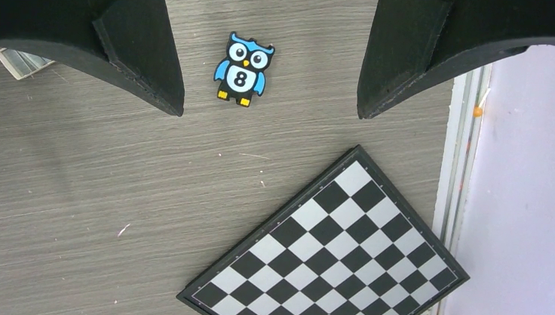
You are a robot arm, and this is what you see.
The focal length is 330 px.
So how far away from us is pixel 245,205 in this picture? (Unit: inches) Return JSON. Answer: {"result_in": 16.5}
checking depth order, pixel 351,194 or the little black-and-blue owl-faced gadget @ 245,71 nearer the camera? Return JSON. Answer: {"result": "little black-and-blue owl-faced gadget @ 245,71"}
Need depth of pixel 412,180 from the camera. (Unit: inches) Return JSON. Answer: {"result_in": 17.5}
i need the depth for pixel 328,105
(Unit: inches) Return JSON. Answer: {"result_in": 15.1}
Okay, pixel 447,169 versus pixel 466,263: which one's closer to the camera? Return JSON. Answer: {"result": "pixel 447,169"}
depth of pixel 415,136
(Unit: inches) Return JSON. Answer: {"result_in": 16.5}
